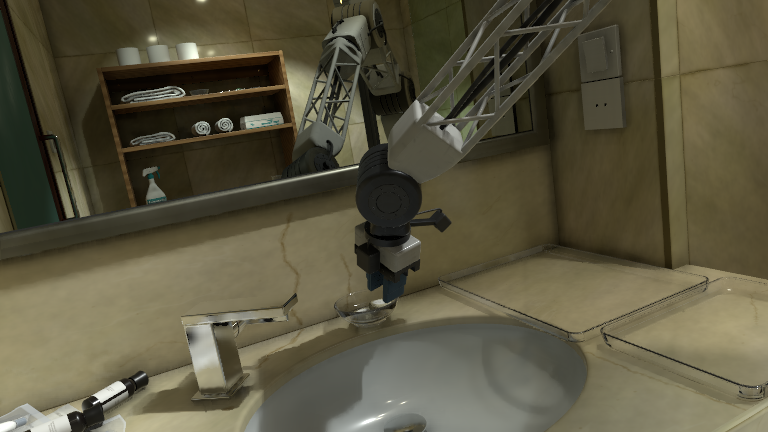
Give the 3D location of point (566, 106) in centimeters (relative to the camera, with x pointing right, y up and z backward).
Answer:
(36.1, 21.7, -102.4)

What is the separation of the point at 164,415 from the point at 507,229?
0.705 metres

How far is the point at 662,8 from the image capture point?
81.7 centimetres

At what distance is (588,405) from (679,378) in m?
0.114

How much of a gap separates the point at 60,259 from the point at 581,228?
922 millimetres

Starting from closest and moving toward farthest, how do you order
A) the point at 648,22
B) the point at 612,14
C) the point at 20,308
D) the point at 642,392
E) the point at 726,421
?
the point at 726,421
the point at 642,392
the point at 20,308
the point at 648,22
the point at 612,14

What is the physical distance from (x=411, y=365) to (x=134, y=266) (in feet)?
1.507

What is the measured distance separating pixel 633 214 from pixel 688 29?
1.047 ft

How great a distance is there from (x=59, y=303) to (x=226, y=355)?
0.258 metres

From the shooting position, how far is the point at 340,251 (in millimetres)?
911

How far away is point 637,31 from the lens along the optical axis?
2.792 ft

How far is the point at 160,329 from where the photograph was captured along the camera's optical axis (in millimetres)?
798

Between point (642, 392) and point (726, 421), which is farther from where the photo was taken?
point (642, 392)

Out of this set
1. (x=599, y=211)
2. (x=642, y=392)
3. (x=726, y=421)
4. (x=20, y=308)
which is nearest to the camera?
(x=726, y=421)

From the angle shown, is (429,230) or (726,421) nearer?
(726,421)

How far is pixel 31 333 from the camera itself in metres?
0.726

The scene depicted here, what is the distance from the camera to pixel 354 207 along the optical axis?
0.914 metres

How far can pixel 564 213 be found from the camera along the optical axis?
3.589ft

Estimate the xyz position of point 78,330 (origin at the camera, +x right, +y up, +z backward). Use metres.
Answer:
(-0.443, -0.166, -0.750)

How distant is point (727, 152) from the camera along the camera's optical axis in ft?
3.027

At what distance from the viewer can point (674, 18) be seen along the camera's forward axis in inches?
32.70

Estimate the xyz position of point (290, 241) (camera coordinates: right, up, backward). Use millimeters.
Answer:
(-157, -43, -871)

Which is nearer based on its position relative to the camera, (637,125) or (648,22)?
(648,22)
